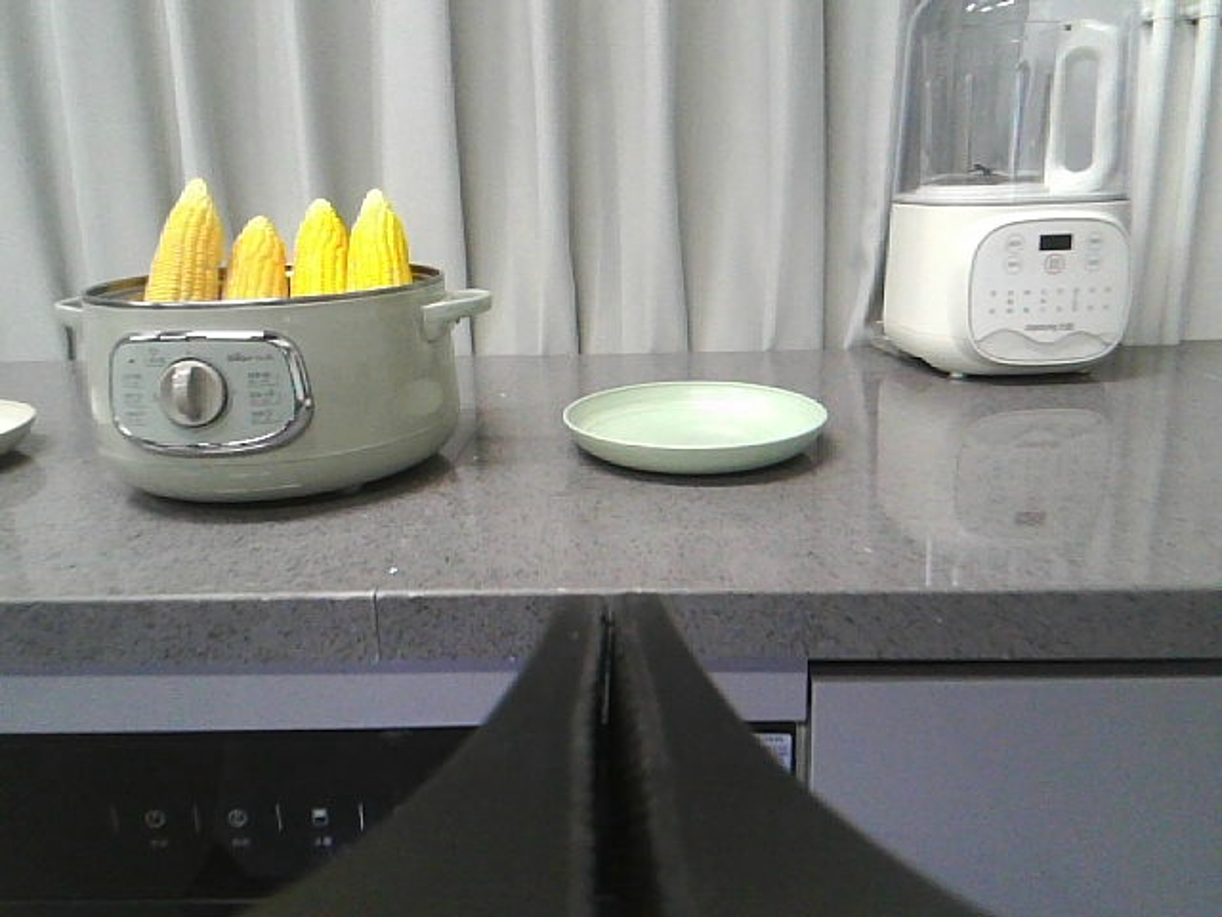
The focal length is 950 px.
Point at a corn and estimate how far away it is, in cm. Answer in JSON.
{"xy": [184, 272], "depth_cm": 68.5}
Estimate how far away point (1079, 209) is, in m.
0.860
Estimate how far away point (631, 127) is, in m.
1.046
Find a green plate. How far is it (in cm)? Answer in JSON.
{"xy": [673, 428], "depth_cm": 75.1}
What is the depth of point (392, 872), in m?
0.063
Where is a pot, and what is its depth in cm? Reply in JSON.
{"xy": [231, 400], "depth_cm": 56.4}
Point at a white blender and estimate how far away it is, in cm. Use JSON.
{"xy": [1007, 247], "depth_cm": 85.8}
